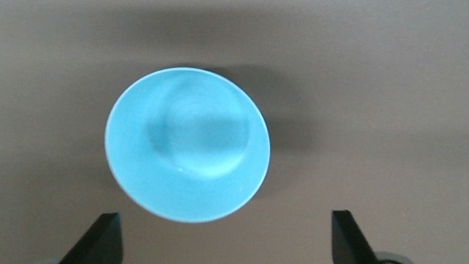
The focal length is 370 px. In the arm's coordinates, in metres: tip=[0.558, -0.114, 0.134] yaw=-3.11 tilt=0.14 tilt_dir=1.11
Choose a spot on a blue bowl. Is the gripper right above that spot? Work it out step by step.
Blue bowl: at (186, 140)
Spot straight below the gripper: (247, 119)
Gap right in the image ≈ -0.054 m
Gap up in the image ≈ -0.022 m
Image right, in the arm's axes = (cos(yaw), sin(yaw)) = (cos(-3.11), sin(-3.11)) = (-1.000, -0.032)
Image up, in the arm's axes = (-sin(yaw), cos(yaw)) = (0.032, -1.000)
Move = gap right × image right + gap up × image up = -0.054 × (-1.000, -0.032) + (-0.022) × (0.032, -1.000) = (0.053, 0.024) m
Goal = tip + move = (0.558, -0.114) + (0.053, 0.024) = (0.611, -0.090) m
Distance to move = √(0.053² + 0.024²) = 0.058 m
Lined up (within 0.02 m)? 0.058 ≥ 0.02, so no
